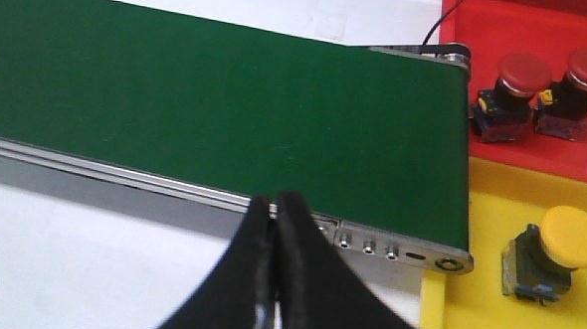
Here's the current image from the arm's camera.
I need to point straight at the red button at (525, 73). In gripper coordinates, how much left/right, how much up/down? 0.181 m right / 0.038 m down
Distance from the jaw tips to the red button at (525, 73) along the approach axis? around 0.247 m
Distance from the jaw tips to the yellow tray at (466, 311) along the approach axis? around 0.161 m
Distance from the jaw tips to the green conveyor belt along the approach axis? around 0.224 m
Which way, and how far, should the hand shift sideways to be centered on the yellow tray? 0.125 m right
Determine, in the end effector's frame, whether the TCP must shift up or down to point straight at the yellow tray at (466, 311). down
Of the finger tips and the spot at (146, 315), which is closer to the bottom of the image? the spot at (146, 315)
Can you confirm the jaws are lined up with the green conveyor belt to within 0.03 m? no
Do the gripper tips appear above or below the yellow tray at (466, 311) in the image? above
